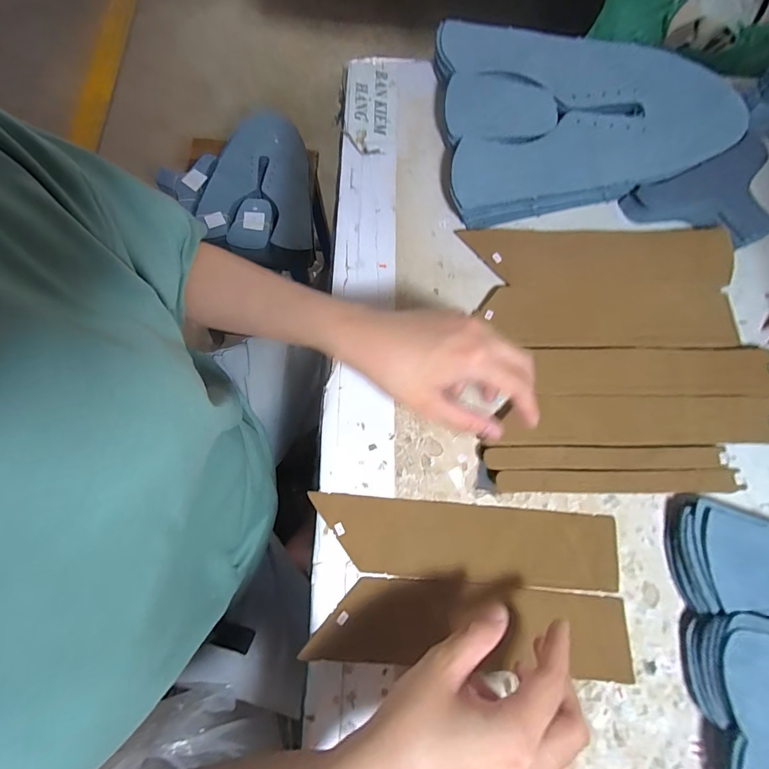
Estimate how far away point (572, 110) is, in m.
0.387
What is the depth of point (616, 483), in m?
0.314
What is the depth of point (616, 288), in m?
0.357
